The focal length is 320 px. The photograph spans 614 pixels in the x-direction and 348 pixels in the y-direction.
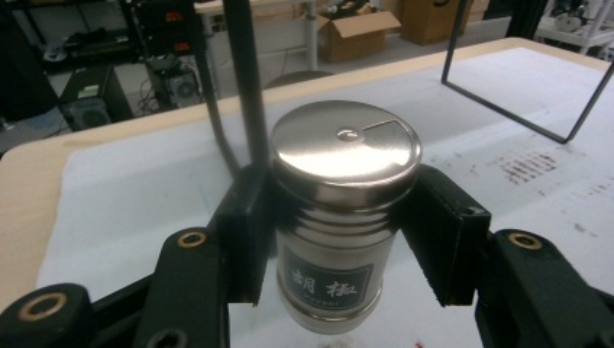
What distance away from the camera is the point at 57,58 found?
223.6 centimetres

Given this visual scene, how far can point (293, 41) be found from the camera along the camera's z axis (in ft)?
5.925

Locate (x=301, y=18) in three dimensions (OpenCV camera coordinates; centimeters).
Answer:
(-3.1, -88.1, 176.7)

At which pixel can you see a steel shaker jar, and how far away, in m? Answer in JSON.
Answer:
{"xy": [341, 210], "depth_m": 0.070}

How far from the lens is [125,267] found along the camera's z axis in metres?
0.248

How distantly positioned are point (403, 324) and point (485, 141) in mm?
260

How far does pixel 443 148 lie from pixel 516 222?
4.57 inches

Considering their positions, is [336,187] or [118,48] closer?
[336,187]

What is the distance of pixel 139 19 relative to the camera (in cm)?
230.7

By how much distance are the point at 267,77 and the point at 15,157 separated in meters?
1.889

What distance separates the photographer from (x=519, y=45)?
660 mm

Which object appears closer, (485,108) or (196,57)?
(196,57)

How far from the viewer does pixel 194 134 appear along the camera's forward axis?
396 millimetres

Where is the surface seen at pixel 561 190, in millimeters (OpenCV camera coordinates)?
(247, 16, 303)

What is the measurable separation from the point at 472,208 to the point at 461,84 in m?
0.489

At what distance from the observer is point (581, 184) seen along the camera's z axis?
1.012 feet

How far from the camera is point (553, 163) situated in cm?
33.6

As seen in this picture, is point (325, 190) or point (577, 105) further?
point (577, 105)
